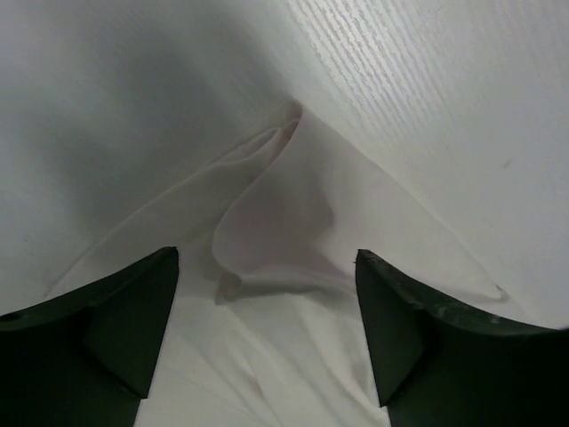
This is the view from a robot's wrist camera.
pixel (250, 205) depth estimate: 18 centimeters
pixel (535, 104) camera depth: 16 centimeters
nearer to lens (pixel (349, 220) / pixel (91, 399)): pixel (91, 399)
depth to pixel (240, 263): 20 centimeters
